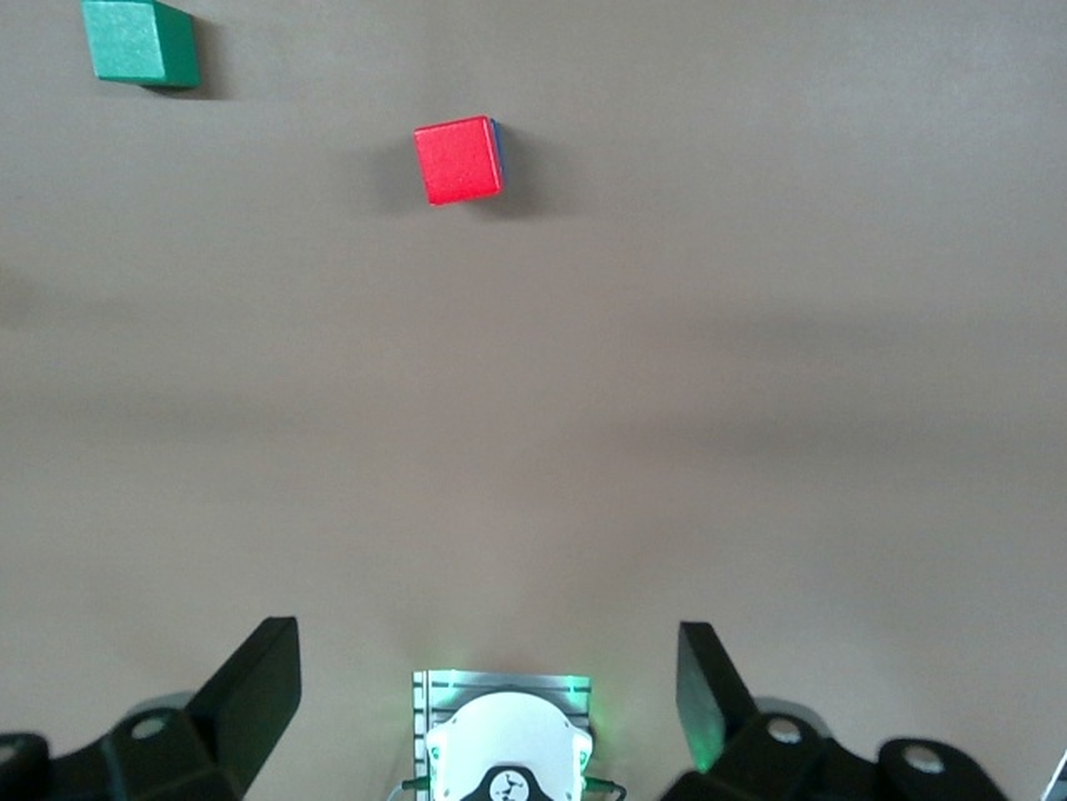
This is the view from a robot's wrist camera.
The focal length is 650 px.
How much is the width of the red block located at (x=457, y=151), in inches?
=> 2.1 inches
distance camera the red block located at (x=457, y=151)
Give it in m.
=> 0.425 meters
